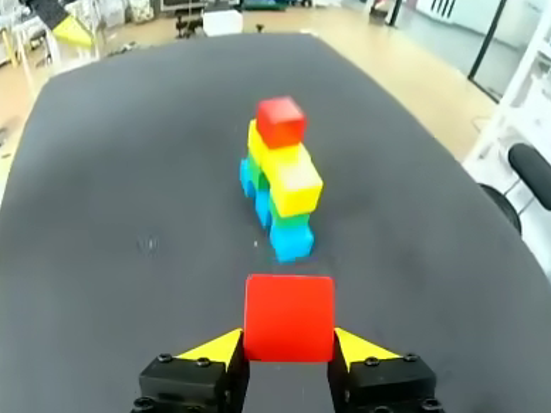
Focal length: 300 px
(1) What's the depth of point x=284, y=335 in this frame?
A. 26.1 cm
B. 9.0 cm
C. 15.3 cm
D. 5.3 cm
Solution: B
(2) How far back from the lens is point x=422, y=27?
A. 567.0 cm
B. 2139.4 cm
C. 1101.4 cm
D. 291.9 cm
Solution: D
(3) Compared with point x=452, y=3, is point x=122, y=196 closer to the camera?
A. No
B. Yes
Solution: B
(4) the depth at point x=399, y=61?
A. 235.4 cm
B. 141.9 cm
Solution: A
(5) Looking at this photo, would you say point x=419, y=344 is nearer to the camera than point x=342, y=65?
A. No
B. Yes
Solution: B
